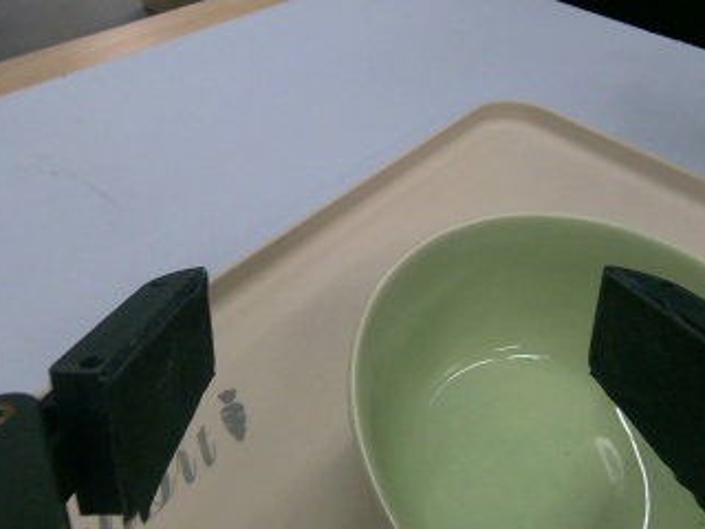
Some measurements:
Which one is farther, camera-wise: the tray at pixel x=324, y=274 or the bowl at pixel x=479, y=397?
the tray
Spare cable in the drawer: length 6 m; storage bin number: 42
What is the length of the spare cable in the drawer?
6 m
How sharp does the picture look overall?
Slightly soft and grainy
how far away is the tray at pixel x=324, y=274 from the bowl at pixel x=479, y=397
~8.4 centimeters
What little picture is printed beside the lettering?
A grey carrot-like shape
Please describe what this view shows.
A green bowl with a shiny inside sits on a beige tray with grey lettering on it. The tray rests on a pale surface, and two dark gripper fingers reach in from the left and right. A light wooden edge shows at the top left.
